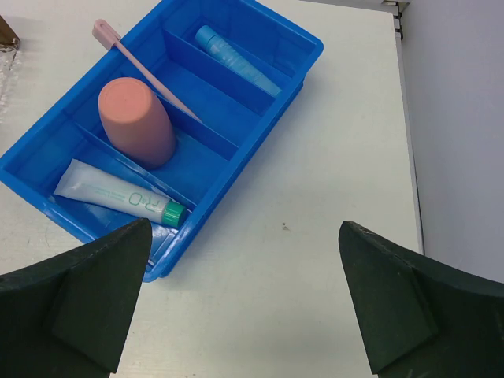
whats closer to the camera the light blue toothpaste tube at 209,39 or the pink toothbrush pink toothbrush
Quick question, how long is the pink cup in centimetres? 11.4
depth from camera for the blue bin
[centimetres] 43.3
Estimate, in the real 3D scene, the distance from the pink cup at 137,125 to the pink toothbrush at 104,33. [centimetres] 11.9
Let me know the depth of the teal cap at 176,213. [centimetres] 35.6
